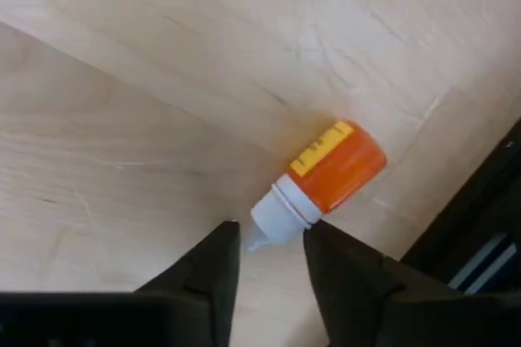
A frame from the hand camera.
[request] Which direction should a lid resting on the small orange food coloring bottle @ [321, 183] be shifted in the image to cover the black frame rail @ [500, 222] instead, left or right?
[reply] right
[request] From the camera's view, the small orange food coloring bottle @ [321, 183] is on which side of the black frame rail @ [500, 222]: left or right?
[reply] left
